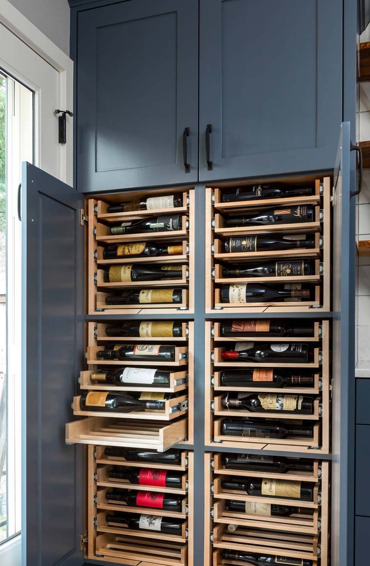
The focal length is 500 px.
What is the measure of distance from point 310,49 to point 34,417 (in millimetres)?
1685

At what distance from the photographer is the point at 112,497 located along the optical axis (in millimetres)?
2219

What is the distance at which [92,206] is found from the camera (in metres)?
2.25

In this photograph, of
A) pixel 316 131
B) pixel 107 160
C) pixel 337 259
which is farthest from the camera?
pixel 107 160

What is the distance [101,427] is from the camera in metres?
2.16

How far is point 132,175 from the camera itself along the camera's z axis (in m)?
2.14

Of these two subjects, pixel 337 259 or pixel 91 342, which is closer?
pixel 337 259

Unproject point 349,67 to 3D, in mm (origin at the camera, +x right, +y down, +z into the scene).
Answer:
(605, -787, 1831)

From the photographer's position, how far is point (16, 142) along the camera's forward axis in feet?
6.60

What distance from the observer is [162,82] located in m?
2.11

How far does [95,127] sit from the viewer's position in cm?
223

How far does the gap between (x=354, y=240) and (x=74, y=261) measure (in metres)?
1.12

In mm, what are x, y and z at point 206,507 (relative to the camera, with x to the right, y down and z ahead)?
(87, 901, 2001)

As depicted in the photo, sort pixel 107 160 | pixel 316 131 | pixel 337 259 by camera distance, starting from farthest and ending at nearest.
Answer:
pixel 107 160, pixel 316 131, pixel 337 259

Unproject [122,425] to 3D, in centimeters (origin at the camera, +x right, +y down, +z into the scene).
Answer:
(-27, 62, 220)

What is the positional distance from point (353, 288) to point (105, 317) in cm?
112

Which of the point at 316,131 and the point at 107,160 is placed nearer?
the point at 316,131

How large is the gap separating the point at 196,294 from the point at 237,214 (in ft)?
1.27

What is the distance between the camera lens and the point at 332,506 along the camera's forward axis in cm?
177

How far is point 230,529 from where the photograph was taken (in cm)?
205

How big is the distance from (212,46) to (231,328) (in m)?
1.13

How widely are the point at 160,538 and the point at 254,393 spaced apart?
72 centimetres

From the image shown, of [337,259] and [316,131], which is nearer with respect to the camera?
[337,259]
